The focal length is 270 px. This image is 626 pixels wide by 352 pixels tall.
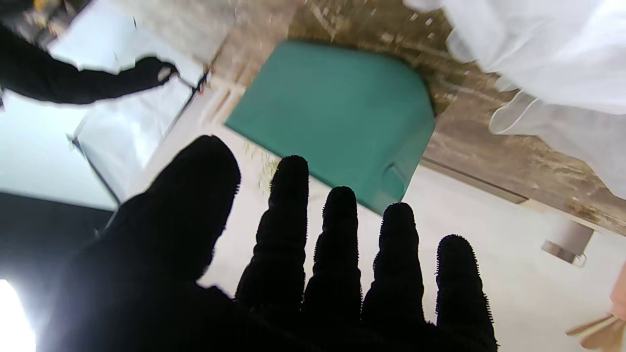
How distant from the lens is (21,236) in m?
2.324

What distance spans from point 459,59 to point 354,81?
0.095 meters

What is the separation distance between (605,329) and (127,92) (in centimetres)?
71.8

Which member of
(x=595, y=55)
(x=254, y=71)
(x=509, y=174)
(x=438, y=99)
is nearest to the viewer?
(x=595, y=55)

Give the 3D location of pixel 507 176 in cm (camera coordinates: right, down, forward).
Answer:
(28.4, -0.5, 39.6)

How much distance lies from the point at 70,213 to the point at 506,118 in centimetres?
345.8

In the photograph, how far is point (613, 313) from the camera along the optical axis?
0.402 metres

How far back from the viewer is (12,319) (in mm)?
1799

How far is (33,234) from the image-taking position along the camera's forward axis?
93.25 inches

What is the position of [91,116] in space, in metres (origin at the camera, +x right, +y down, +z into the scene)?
(-1.962, -0.558, 2.296)

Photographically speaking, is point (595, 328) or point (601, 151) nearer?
point (601, 151)

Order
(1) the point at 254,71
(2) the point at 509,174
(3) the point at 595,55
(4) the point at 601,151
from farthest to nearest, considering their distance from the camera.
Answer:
(1) the point at 254,71 > (2) the point at 509,174 > (4) the point at 601,151 > (3) the point at 595,55

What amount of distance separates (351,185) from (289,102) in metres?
0.124

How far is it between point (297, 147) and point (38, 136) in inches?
112.11

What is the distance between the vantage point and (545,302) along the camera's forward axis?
0.444 meters

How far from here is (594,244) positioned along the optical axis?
17.20 inches

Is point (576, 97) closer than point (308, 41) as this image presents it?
Yes

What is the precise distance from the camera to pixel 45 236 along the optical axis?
2.417 metres

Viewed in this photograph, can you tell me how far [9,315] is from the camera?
179.7 centimetres

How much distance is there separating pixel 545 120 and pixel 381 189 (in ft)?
0.501

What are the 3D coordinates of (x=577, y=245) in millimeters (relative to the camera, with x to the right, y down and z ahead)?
(443, 110, 447)

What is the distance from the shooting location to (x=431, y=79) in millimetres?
274

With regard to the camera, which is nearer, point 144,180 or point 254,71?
point 254,71
